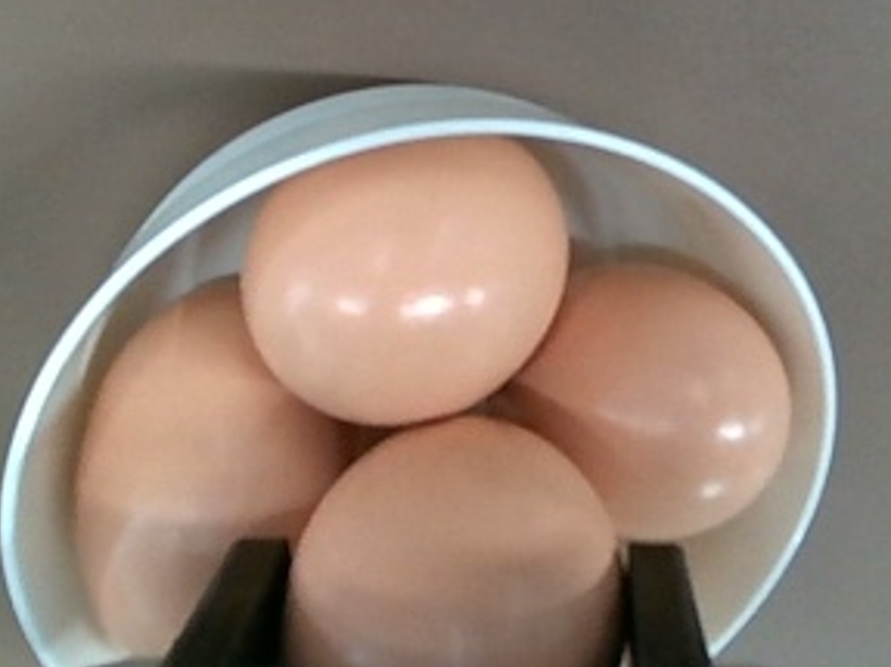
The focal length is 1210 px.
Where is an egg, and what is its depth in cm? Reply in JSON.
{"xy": [454, 618], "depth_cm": 13.0}
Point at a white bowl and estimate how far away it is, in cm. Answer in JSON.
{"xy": [786, 324], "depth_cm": 17.2}
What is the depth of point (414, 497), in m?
0.141
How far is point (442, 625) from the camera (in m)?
0.130
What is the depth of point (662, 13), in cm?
19.9
